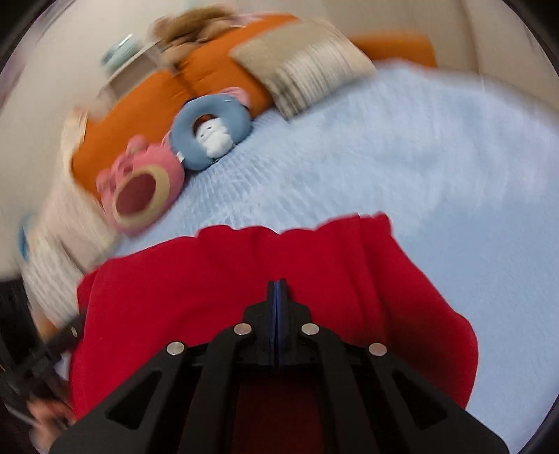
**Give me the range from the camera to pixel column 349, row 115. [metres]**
0.449 metres

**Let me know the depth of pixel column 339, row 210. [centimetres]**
28.1 centimetres

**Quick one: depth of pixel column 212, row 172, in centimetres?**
62.7 centimetres

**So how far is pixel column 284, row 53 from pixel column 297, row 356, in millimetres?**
753 millimetres

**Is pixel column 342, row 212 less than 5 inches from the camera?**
No

